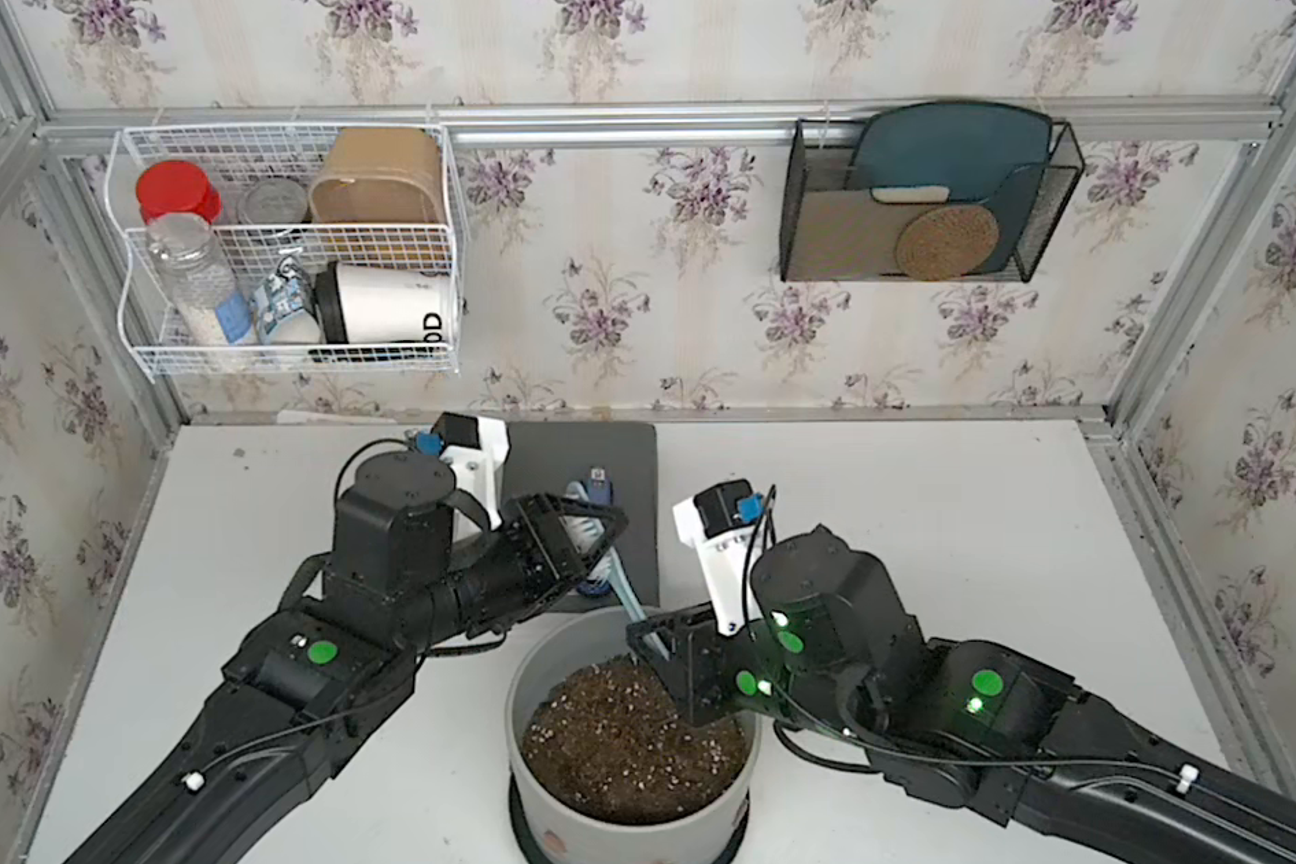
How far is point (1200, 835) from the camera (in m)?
0.452
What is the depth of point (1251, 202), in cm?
102.8
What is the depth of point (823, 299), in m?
1.163
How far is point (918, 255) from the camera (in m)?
1.005
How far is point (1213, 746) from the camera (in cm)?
95.3
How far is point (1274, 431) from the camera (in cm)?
103.4
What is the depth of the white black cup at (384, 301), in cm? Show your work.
Edge pixels: (317, 301), (451, 301)
Real span ≈ 12.2 cm
Span in the image = 451 - 317 = 134 px
Focal length ≈ 1000 px
Depth = focal length * real span / span in the image = 1000 * 12.2 / 134 = 91.0 cm
